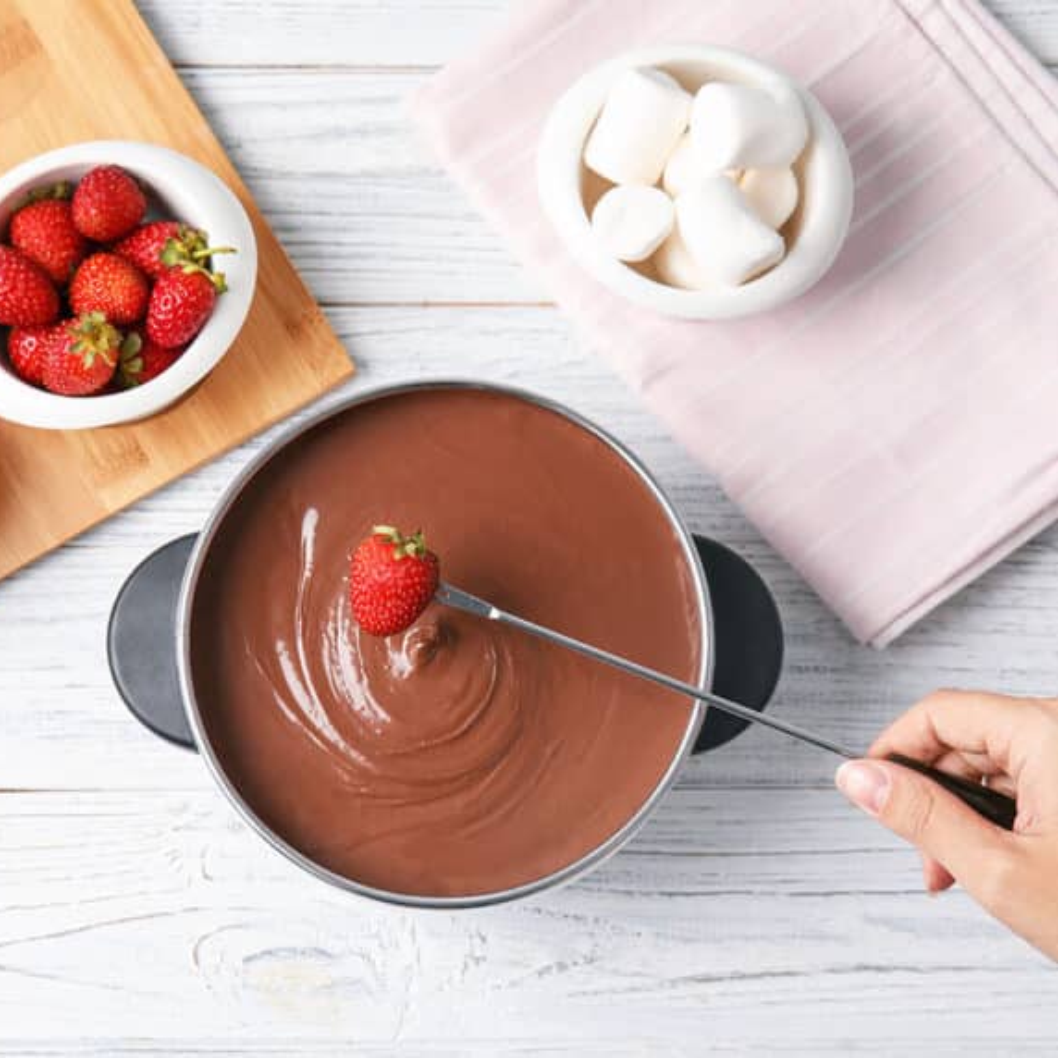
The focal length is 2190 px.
Query: To pick up the white bowl of marshmallows located at x=696, y=180, how wide is it across?
Options: 19.0 centimetres | 5.9 centimetres | 34.2 centimetres | 10.6 centimetres
Result: 10.6 centimetres
Query: Tell me how wide the melted chocolate is.
Options: 16.5 centimetres | 32.9 centimetres
Result: 16.5 centimetres
Query: Tell me the width of the fondue pot in the real world.
Options: 22.6 centimetres | 10.4 centimetres | 106.0 centimetres | 48.9 centimetres
Result: 22.6 centimetres
